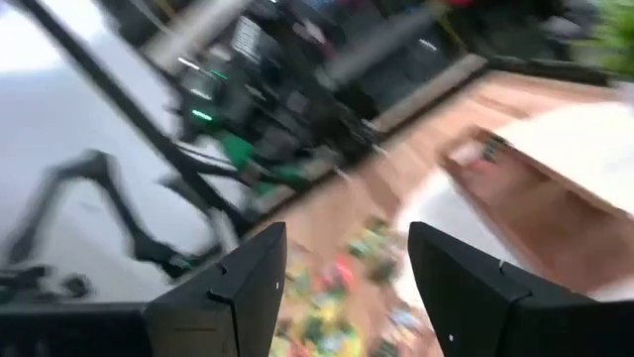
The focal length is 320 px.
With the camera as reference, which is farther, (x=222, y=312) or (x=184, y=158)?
(x=184, y=158)

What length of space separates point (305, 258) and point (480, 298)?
0.531 m

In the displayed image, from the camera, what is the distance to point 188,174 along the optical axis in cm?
81.7

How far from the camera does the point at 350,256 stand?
19.74 inches

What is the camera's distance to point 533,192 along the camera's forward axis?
311mm

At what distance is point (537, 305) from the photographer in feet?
0.178

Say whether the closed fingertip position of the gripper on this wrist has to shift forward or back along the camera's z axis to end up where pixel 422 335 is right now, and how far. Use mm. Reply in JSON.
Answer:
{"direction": "forward", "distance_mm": 209}

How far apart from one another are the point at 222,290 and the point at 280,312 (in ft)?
1.552

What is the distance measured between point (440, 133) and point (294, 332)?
1.499 ft

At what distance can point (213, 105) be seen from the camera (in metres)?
0.544

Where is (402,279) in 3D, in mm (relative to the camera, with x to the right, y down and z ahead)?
(99, 123, 396)

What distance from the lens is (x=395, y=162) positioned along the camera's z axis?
662 mm

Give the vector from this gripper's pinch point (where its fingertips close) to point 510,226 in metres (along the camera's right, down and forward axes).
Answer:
(0.176, 0.028, 0.206)

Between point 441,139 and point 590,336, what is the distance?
618 mm

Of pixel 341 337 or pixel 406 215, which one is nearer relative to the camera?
pixel 341 337

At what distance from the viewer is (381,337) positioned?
347mm

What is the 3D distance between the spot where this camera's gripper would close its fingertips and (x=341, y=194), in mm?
588

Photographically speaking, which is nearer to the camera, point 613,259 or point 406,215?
point 613,259

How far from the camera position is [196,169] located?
2.722 ft

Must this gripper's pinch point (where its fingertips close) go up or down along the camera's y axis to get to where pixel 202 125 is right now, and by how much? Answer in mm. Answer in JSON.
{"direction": "up", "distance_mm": 106}

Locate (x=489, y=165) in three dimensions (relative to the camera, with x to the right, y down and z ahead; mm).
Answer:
(209, -18, 397)

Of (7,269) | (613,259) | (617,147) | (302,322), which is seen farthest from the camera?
(7,269)

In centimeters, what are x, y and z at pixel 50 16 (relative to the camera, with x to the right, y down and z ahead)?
(-61.6, -36.9, 71.7)

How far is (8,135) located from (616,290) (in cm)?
230.8

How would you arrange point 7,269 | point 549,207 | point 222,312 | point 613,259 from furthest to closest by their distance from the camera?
1. point 7,269
2. point 549,207
3. point 613,259
4. point 222,312

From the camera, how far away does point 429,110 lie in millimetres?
761

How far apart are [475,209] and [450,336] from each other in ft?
1.170
